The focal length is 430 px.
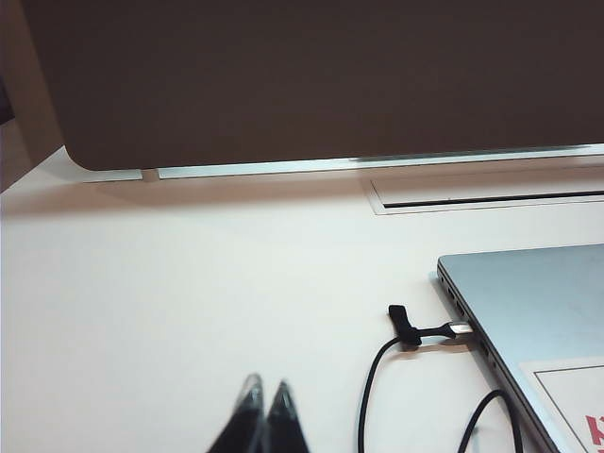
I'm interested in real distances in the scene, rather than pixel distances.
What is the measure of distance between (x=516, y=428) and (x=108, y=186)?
579 millimetres

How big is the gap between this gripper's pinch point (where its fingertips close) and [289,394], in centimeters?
20.6

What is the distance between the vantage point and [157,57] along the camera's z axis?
0.53 metres

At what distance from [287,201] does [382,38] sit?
9.32 inches

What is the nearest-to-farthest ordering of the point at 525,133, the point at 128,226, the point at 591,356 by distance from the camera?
1. the point at 591,356
2. the point at 128,226
3. the point at 525,133

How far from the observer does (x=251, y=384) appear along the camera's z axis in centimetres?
29.6

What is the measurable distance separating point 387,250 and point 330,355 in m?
0.16

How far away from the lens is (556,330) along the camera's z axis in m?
0.30

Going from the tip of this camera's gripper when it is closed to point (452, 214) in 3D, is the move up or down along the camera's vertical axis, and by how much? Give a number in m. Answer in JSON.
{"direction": "up", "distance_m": 0.053}

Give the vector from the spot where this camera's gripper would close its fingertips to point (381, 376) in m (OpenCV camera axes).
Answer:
(0.059, 0.065, 0.203)

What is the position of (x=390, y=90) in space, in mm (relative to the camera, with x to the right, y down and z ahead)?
(107, -185, 576)

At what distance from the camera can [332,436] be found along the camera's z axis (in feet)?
0.85

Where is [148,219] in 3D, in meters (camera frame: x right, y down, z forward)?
(-0.197, -0.010, 0.523)

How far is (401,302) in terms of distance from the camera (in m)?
0.37

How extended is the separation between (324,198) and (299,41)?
0.20 m

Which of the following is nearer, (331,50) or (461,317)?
(461,317)

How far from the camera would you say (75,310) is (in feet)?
1.22

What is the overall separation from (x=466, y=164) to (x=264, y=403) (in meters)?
0.50

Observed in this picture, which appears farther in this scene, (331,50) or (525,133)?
(525,133)

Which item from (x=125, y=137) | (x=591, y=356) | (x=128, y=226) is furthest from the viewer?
(x=125, y=137)

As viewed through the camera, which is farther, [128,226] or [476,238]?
[128,226]

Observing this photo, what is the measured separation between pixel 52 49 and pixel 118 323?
0.37m

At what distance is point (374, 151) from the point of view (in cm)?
62.5

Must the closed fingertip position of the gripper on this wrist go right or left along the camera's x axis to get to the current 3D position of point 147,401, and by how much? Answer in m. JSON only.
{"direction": "left", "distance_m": 0.099}

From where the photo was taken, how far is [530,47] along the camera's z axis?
56.0cm

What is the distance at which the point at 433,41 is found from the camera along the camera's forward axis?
0.55 metres

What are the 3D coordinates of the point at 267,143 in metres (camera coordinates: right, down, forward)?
(-0.060, -0.119, 0.605)
